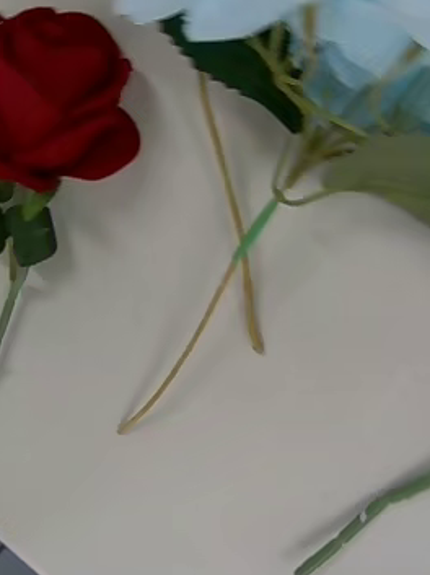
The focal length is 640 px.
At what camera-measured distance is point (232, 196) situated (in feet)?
0.951

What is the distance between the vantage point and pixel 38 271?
34.9 cm

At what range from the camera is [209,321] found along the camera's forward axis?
12.49 inches

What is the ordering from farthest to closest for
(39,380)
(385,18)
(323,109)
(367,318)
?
1. (39,380)
2. (367,318)
3. (323,109)
4. (385,18)

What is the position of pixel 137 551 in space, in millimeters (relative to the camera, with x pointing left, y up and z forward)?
(46, -159, 377)

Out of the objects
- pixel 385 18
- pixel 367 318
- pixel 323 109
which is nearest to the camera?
pixel 385 18

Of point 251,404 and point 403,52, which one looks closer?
point 403,52

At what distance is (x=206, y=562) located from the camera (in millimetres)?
359

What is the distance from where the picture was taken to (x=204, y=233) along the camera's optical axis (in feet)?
1.004

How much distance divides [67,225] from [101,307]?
0.047m

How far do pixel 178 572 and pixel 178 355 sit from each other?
137 mm

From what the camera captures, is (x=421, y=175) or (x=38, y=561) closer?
(x=421, y=175)

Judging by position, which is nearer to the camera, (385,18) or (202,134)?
(385,18)

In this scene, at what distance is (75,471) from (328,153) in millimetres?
246

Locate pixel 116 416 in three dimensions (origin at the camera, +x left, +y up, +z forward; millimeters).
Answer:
(56, -72, 355)

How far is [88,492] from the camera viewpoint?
37.9 cm

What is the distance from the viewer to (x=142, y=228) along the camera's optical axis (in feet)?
1.041

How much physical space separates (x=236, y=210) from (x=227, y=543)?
18.3cm

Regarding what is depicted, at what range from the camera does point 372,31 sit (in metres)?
0.180

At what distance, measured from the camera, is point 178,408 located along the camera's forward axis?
0.337 metres

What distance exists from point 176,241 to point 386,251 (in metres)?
0.096

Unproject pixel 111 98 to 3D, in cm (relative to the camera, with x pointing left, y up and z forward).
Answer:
(4.4, 7.9, 26.7)

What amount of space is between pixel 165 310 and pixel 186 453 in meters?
0.081
